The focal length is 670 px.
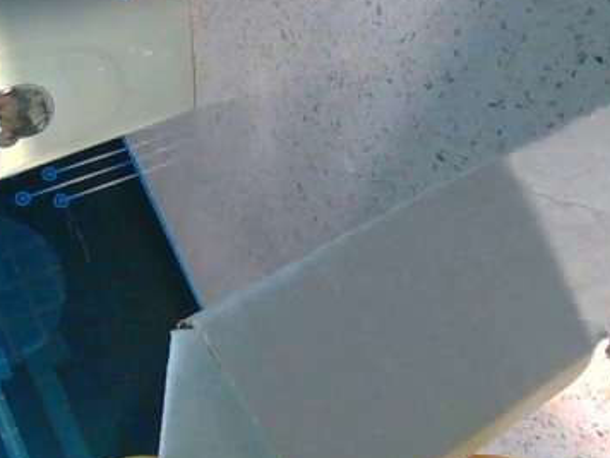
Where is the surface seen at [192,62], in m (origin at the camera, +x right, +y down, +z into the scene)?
(-0.076, -0.112, 0.454)

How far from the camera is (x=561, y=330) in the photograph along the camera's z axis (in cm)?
8.8

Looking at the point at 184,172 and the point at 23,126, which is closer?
the point at 23,126

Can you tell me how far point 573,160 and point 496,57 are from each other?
10.8cm

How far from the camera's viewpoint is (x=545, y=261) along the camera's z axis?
9.3 cm

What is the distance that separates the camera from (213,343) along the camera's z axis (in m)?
0.080

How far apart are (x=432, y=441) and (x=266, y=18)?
0.287 meters

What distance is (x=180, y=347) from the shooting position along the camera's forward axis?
0.268 ft

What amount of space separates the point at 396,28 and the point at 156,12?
21.9 cm

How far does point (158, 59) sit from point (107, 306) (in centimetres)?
41.5

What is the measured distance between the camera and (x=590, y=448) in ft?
0.749

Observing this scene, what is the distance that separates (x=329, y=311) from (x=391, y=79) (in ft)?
0.611

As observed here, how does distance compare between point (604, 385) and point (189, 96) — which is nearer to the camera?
point (604, 385)

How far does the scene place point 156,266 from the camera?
80.5cm

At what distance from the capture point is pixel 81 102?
426 millimetres

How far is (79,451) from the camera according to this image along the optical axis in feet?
2.355

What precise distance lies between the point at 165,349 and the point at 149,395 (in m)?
0.055

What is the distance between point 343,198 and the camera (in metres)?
0.331

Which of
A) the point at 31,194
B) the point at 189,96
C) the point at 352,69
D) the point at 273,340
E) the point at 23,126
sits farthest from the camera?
the point at 31,194

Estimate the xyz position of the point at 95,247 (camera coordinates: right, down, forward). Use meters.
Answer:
(-0.248, 0.022, 0.791)

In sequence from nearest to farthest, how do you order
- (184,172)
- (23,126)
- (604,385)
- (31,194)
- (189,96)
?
(604,385)
(23,126)
(189,96)
(184,172)
(31,194)

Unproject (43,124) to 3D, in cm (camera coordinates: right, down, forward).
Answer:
(-16.4, -6.6, 42.2)

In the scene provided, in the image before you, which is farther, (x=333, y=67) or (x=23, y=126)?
(x=23, y=126)
